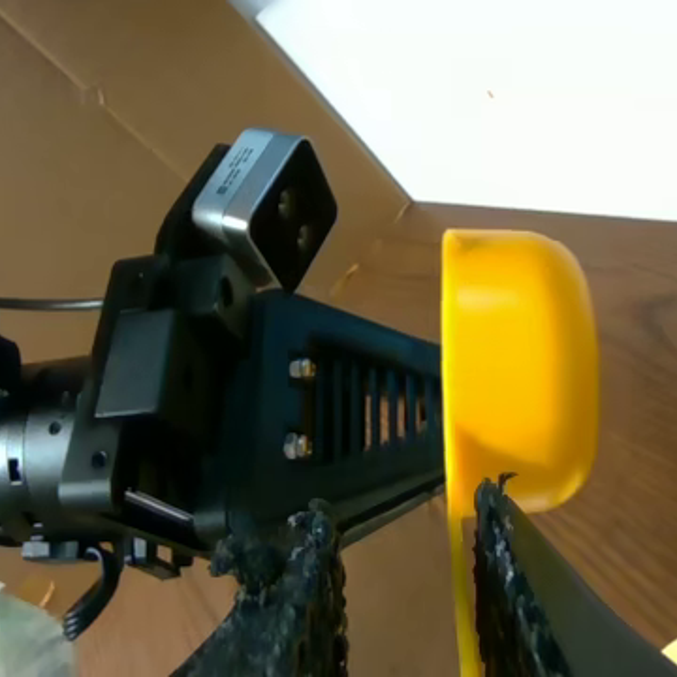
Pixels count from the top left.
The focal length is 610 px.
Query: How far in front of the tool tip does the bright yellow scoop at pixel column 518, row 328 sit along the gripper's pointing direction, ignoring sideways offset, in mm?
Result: Approx. 35 mm.
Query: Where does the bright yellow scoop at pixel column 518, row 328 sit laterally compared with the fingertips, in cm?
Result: It comes to 2.5 cm to the right.
